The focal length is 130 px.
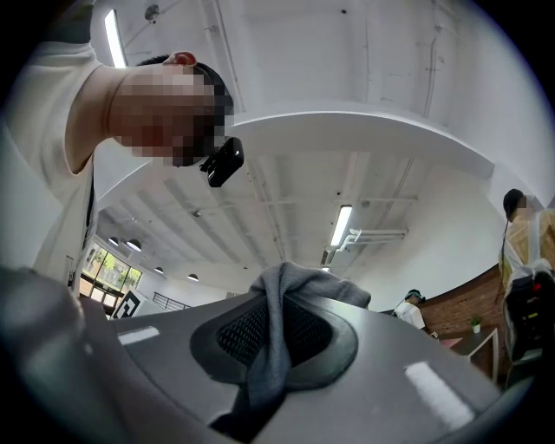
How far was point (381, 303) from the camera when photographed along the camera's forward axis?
2679 millimetres

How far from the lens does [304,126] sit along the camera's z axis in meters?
0.607

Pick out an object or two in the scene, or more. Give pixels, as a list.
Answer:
- cloth [300, 286]

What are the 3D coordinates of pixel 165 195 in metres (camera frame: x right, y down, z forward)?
(-3.227, -0.870, 3.088)

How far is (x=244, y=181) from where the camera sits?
101.24 inches

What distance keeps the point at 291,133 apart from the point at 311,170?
5.321ft

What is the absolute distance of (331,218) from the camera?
299.2 cm

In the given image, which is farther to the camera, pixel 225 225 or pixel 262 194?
pixel 225 225

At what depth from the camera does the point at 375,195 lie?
6.953ft

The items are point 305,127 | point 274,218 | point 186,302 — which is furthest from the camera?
point 186,302

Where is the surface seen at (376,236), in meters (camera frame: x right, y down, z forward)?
(2.023, 0.219, 2.275)

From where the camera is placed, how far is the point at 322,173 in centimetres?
213.0

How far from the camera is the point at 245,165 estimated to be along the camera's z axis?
208.5 centimetres

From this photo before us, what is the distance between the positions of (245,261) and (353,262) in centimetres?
487.0

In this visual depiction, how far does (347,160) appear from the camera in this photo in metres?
1.867

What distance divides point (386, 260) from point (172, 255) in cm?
961.8

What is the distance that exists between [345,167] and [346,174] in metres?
0.144

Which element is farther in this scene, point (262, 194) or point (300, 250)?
point (300, 250)
